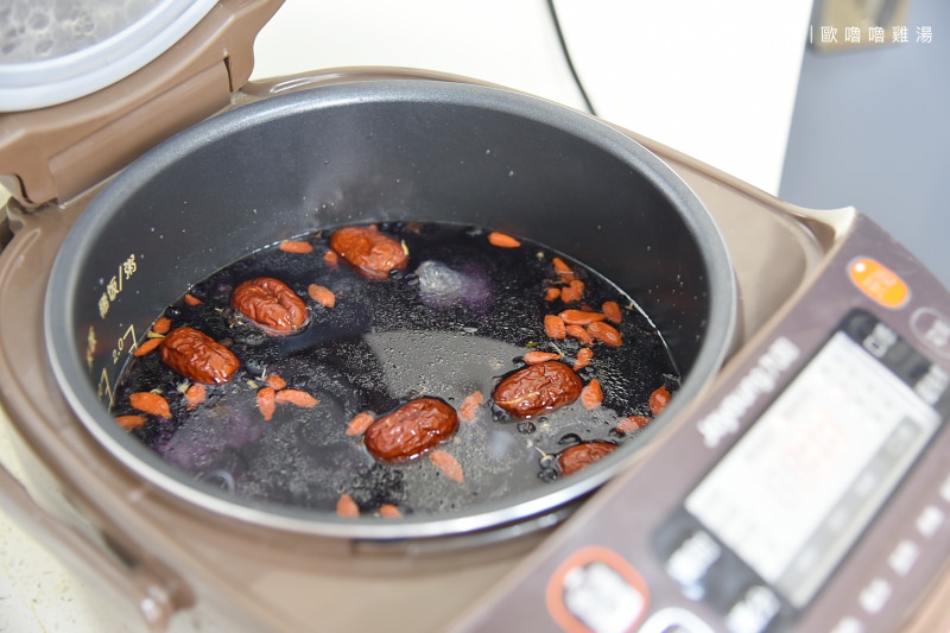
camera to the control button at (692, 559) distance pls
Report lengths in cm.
39 cm

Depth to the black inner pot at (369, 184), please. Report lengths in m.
0.56 m

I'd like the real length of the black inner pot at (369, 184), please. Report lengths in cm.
25 cm

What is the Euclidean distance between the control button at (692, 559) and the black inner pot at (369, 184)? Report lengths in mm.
235 mm

